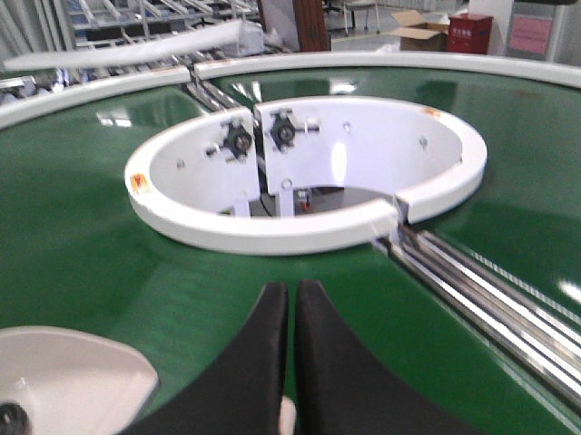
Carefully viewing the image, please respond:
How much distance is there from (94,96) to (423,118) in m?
0.94

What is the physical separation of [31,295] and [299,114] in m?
0.71

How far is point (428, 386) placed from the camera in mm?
410

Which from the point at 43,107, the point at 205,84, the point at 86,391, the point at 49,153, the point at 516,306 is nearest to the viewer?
the point at 86,391

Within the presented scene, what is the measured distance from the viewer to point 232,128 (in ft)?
3.34

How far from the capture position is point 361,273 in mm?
555

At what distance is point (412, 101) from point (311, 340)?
117.7cm

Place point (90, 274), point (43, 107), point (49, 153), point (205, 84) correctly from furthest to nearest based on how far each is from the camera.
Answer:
point (205, 84), point (43, 107), point (49, 153), point (90, 274)

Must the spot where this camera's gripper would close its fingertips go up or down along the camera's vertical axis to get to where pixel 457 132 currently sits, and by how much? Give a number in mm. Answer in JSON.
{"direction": "up", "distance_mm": 163}

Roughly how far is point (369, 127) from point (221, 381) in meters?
1.03

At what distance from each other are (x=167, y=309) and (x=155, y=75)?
42.88 inches

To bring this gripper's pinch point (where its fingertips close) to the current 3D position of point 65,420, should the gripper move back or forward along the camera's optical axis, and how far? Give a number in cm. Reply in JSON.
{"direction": "forward", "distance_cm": 28.0}

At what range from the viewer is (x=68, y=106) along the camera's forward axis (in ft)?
4.19

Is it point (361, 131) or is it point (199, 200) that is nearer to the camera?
point (199, 200)

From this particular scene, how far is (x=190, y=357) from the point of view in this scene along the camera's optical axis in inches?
17.94

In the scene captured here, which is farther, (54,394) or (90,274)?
(90,274)

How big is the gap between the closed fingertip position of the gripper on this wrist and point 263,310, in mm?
16

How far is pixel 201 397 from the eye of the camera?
68 mm

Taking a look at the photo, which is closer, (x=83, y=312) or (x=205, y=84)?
(x=83, y=312)

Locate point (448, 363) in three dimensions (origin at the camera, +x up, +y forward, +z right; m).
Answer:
(-0.153, 0.431, 0.149)

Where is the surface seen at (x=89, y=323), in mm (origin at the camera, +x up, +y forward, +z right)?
(-135, 510, -228)

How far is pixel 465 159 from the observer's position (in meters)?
0.74

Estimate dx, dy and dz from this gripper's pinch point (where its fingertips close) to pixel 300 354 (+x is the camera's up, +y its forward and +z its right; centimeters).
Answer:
(-0.5, -1.7, 0.2)

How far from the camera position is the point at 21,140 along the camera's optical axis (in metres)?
1.06

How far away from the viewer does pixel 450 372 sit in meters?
0.42

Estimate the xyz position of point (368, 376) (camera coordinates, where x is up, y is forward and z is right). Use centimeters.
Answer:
(-2.9, 7.4, 1.3)

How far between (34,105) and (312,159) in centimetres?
76.0
